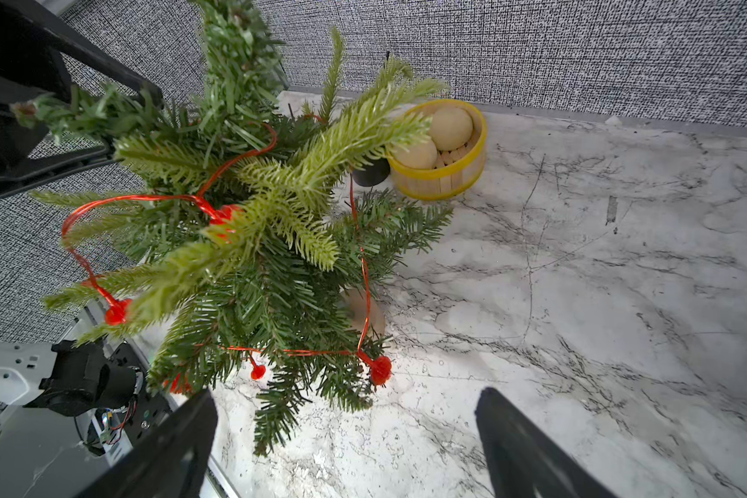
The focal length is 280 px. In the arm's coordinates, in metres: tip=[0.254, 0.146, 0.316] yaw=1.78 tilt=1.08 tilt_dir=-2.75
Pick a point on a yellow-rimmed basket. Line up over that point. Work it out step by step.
Yellow-rimmed basket: pixel (425, 184)
Where the gripper would land: (429, 440)
Offset right in the image ≈ 0.047 m
Offset up in the image ≈ 0.328 m
Image right, in the arm's axes = (cos(yaw), sin(yaw)) = (cos(1.78), sin(1.78)) = (-0.208, 0.978)
Image up, in the arm's axes = (-sin(yaw), cos(yaw)) = (-0.978, -0.208)
Move = offset right × image right + offset up × image up = 0.047 × (-0.208, 0.978) + 0.328 × (-0.978, -0.208) = (-0.331, -0.022) m
New position = tip + move = (0.254, 0.146) + (-0.331, -0.022) = (-0.077, 0.124) m
Distance to move = √((-0.331)² + (-0.022)²) = 0.332 m
Lined up before moving (within 0.02 m)? 0.332 ≥ 0.02, so no
